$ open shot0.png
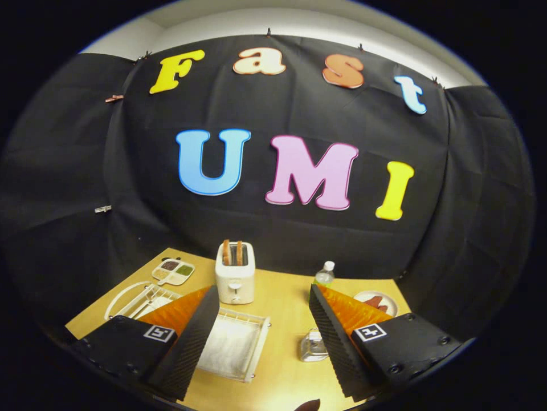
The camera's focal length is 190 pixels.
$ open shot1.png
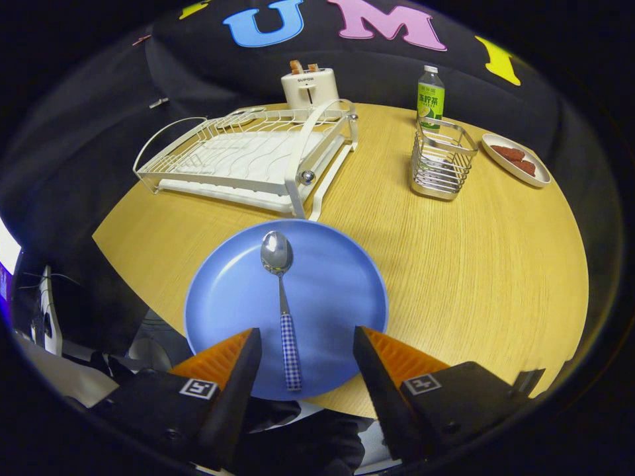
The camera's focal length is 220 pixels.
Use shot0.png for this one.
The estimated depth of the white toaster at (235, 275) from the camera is 48.8 cm.
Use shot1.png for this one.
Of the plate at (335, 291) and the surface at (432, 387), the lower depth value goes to the surface at (432, 387).
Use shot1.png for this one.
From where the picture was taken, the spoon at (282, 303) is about 19.6 cm away.
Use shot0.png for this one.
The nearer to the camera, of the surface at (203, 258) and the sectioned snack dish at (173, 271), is the sectioned snack dish at (173, 271).
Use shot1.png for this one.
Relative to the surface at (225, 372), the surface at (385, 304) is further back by 8.3 cm.
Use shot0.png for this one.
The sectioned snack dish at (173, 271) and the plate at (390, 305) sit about 85.6 cm from each other.
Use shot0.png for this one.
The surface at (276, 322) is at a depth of 46.3 cm.
